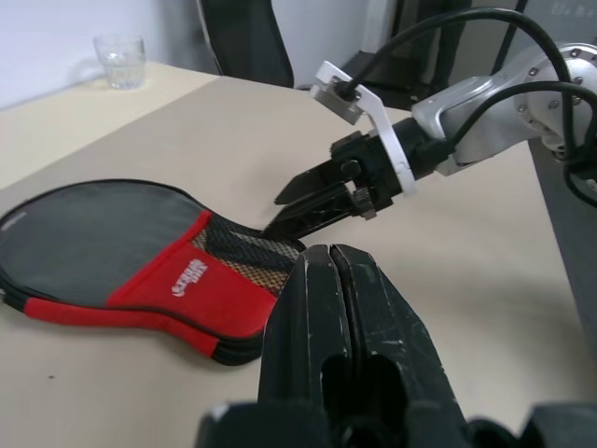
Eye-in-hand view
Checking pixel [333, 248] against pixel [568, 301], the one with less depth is pixel [333, 248].
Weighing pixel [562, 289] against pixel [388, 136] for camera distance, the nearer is pixel [388, 136].
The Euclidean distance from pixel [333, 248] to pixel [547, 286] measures 33.4 cm.
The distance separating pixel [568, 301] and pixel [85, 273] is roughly 41.0 cm.
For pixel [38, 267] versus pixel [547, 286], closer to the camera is pixel [38, 267].
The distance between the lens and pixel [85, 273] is 28.8 cm.
